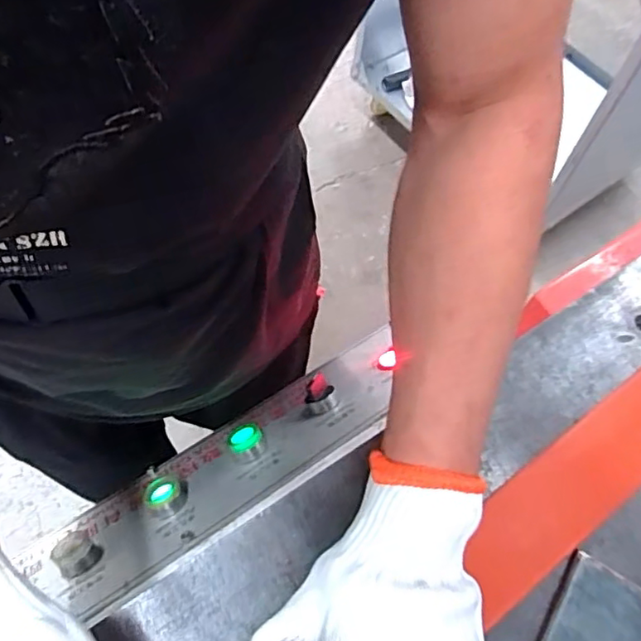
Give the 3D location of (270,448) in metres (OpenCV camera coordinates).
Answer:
(-0.040, 0.104, 0.483)

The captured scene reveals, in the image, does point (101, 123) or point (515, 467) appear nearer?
point (101, 123)

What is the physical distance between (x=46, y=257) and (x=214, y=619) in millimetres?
206

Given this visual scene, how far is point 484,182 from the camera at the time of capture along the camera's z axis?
29.0cm

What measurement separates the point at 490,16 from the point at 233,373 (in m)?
0.28

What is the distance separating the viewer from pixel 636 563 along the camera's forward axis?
1.130 ft

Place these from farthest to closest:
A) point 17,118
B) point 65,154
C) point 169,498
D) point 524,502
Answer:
point 169,498 > point 524,502 > point 65,154 > point 17,118

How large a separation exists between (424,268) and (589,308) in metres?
0.19

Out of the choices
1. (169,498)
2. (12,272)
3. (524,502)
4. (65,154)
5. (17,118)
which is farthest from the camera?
(169,498)

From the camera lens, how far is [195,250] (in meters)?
0.29

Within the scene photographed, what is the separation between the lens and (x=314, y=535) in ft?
1.12

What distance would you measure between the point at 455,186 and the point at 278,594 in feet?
0.78

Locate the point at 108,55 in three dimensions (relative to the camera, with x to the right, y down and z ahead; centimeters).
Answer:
(-6.2, -7.8, 18.0)

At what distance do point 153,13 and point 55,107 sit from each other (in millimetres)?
43

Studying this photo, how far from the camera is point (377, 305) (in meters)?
1.53

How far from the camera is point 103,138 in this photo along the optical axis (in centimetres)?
20.6

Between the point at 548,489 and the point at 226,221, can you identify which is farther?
the point at 548,489

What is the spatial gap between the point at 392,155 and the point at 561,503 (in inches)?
56.28

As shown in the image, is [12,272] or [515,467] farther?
[515,467]

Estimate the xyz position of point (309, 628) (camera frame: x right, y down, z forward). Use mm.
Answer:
(-5, 147, 281)

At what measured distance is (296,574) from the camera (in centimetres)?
33.2

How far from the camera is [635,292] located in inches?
17.29

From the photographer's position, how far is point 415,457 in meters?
0.29
